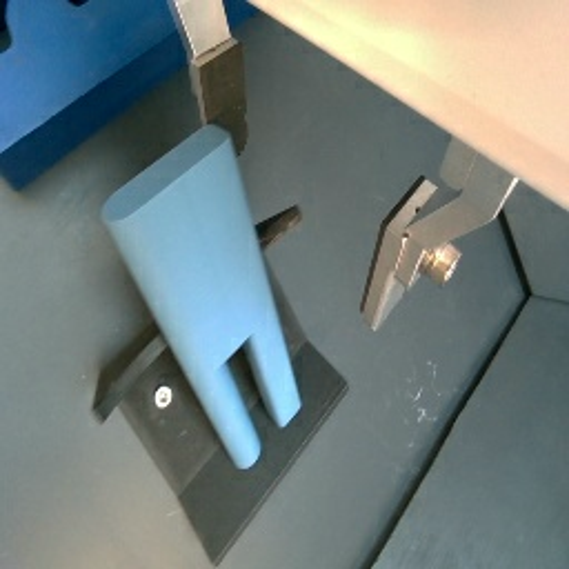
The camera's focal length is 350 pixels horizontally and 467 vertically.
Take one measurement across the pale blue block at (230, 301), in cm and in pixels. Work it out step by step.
Actual size ~ 14.7 cm
Opposite edges: (158, 162), (290, 416)
Apparent size = sqrt((290 - 158)**2 + (416 - 162)**2) = 286 px
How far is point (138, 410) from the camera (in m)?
0.211
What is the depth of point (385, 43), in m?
0.076
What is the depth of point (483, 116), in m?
0.069
